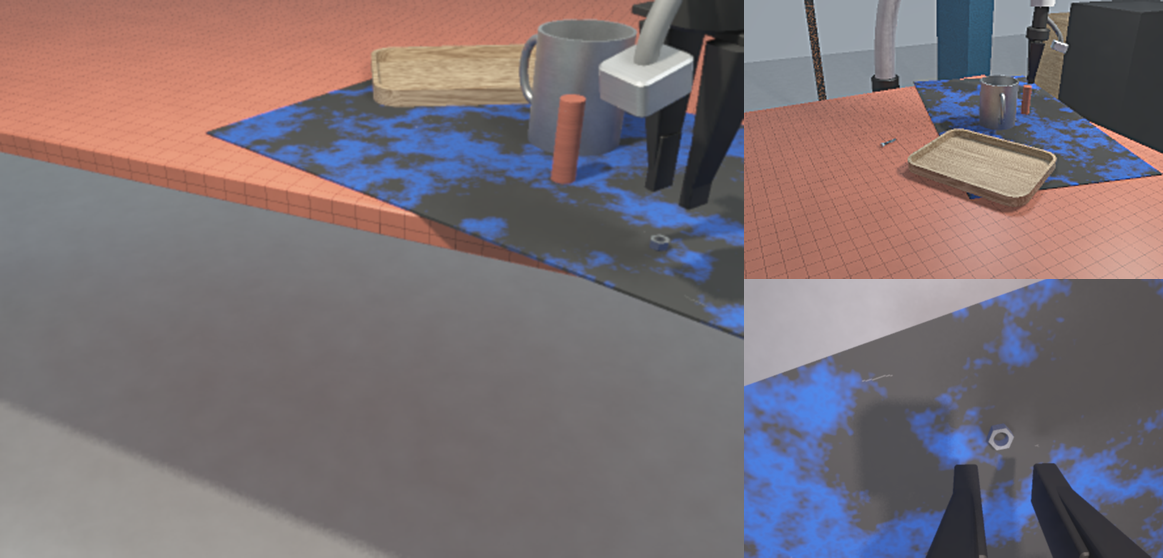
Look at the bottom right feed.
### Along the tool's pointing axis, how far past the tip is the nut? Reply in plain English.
That'd be 4.2 cm.

